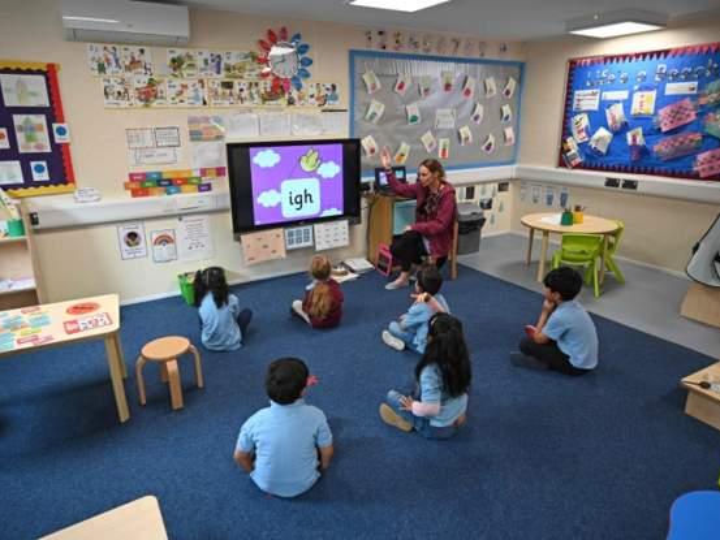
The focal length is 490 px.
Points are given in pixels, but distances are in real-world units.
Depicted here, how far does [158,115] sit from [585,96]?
14.0ft

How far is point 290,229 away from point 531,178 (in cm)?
314

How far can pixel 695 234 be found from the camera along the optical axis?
14.8ft

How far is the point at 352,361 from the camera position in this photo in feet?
10.3

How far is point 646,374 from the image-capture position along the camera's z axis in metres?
3.00

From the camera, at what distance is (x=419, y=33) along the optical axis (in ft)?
16.0

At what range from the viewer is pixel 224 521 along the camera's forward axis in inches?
76.3

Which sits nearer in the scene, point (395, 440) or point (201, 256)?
point (395, 440)

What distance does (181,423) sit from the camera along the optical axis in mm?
2532

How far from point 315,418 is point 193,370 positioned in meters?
1.35

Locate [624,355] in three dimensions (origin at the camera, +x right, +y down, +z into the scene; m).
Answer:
(1.76, 0.57, 3.22)

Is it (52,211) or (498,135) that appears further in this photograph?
(498,135)

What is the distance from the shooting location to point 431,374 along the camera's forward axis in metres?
2.23

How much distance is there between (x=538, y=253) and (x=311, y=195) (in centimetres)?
271

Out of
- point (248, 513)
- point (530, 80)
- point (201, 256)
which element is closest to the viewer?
point (248, 513)

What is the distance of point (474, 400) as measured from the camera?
2.74 meters

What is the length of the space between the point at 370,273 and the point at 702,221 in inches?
122

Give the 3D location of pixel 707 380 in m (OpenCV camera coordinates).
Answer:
(1.86, 0.59, 2.58)

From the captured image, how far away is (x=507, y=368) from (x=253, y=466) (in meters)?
1.70

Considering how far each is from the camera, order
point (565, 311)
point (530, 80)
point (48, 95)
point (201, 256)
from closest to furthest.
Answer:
point (565, 311) → point (48, 95) → point (201, 256) → point (530, 80)

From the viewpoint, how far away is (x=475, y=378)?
2.97 m

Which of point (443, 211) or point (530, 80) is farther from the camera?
point (530, 80)

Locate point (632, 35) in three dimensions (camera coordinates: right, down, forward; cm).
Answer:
(261, -225, 464)
